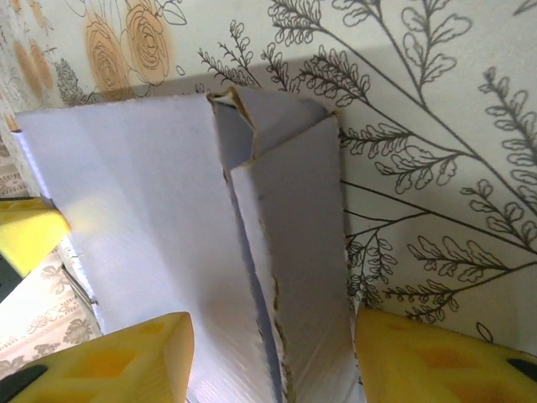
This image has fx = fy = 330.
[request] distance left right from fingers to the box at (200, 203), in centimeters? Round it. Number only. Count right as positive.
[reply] -2
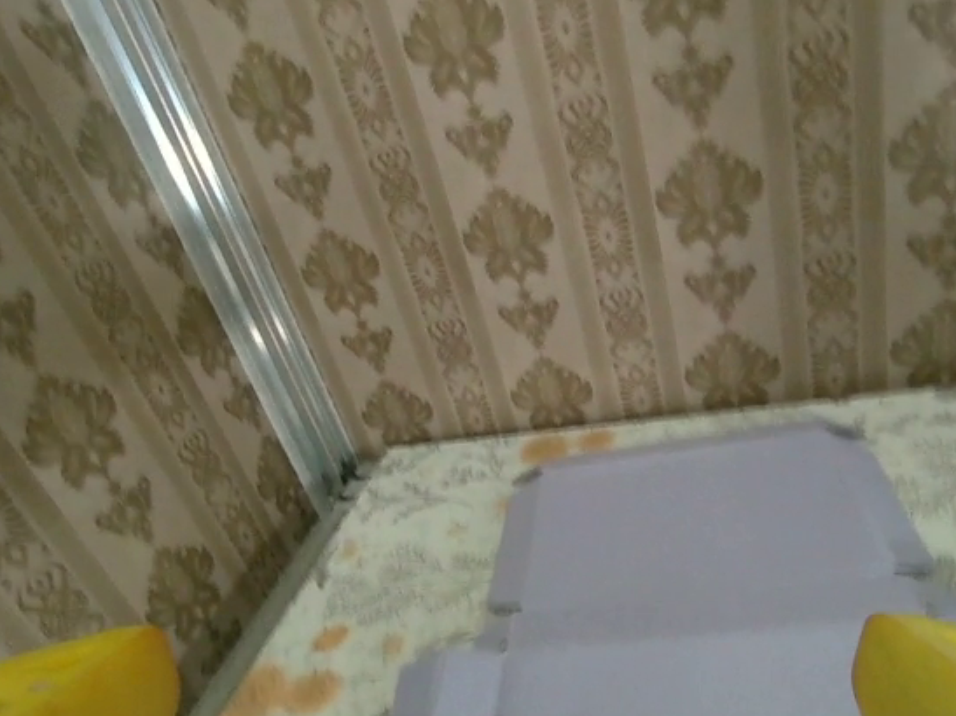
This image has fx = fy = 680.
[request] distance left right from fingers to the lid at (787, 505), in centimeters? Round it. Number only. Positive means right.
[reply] +17
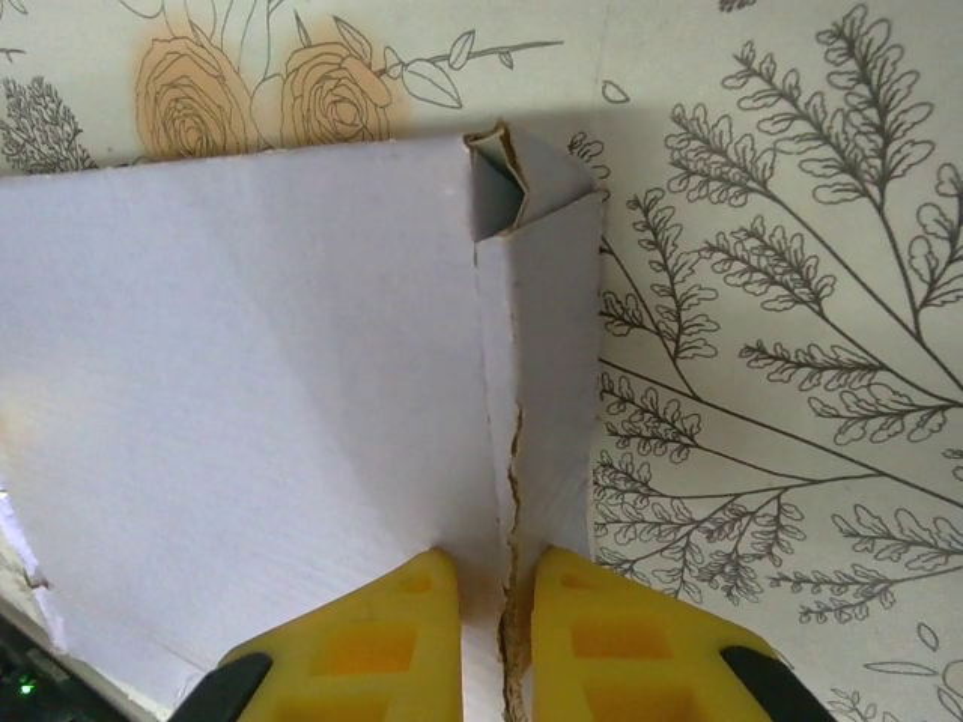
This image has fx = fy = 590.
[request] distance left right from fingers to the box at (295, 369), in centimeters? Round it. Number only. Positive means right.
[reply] -3
